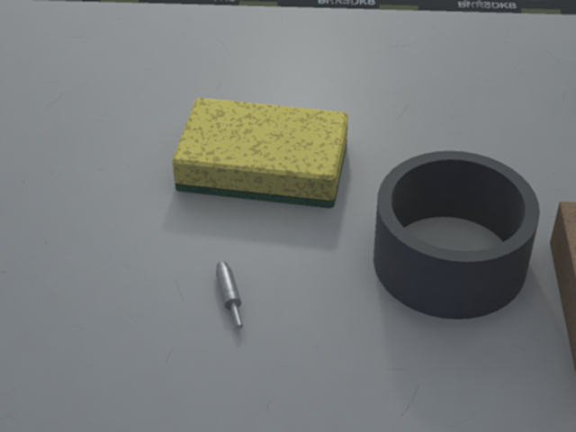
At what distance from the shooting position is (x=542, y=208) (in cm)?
65.0

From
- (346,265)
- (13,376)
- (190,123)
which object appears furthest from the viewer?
(190,123)

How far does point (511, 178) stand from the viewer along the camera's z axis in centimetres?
59.8

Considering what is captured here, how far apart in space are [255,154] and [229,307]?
110 mm

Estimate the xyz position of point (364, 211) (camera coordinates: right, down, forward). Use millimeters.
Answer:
(49, -3, 649)

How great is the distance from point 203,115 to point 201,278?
12.4 centimetres

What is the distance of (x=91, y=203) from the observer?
0.656m

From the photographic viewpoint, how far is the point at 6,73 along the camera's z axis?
2.489 feet

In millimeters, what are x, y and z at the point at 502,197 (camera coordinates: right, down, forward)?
(128, -11, 611)

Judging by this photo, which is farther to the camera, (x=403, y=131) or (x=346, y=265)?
(x=403, y=131)

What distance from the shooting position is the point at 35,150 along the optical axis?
2.279 ft

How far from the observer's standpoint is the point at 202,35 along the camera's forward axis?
2.597 ft

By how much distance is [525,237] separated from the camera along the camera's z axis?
0.564 m

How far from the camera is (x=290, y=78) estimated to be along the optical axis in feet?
2.462

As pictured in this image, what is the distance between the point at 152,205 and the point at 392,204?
15.7 cm

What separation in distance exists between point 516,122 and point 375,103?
9.9cm

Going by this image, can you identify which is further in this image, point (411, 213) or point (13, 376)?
point (411, 213)

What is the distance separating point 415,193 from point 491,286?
0.274ft

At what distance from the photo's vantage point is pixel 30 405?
545 mm

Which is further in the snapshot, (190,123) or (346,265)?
(190,123)

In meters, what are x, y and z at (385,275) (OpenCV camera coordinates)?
(0.057, 0.035, 0.595)

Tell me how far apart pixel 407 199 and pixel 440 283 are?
74 mm

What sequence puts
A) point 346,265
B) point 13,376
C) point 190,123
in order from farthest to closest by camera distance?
point 190,123 > point 346,265 > point 13,376
